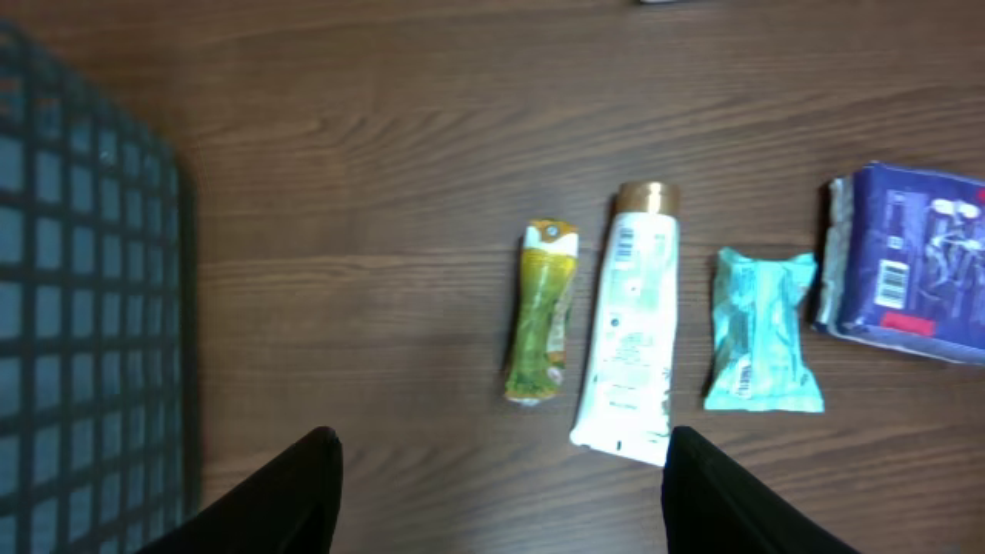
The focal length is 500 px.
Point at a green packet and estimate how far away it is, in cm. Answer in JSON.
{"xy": [764, 377], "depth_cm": 38.1}
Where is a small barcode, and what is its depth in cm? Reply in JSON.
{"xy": [894, 270], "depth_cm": 35.6}
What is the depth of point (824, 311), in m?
0.382
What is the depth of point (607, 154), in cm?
42.8
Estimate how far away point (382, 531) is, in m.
0.402
